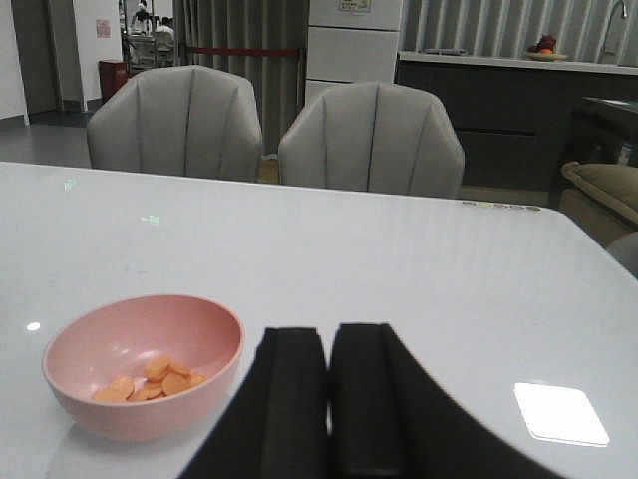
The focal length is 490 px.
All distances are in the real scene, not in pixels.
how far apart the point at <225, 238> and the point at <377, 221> 245 mm.
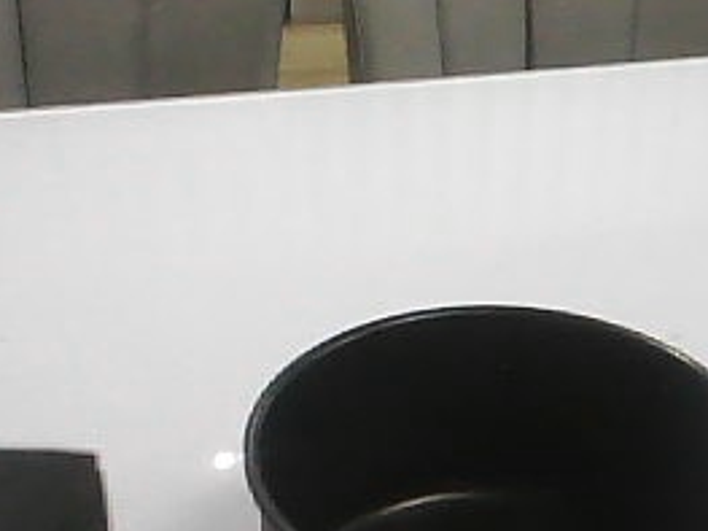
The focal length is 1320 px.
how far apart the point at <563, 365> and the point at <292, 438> 104 mm.
